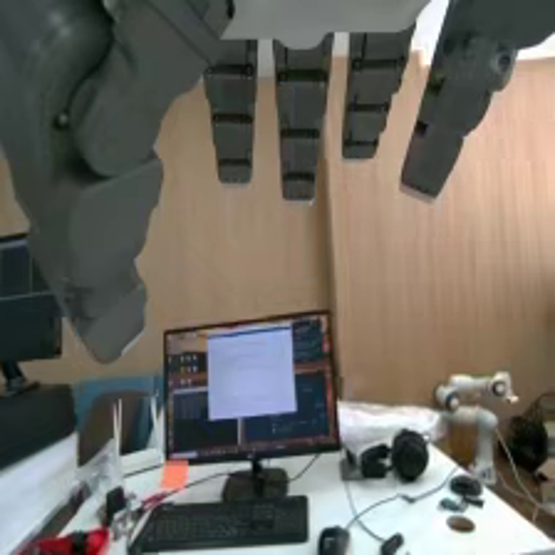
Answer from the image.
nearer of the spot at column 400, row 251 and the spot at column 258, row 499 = The spot at column 258, row 499
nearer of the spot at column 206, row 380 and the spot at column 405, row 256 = The spot at column 206, row 380
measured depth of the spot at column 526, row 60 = 9.3 feet
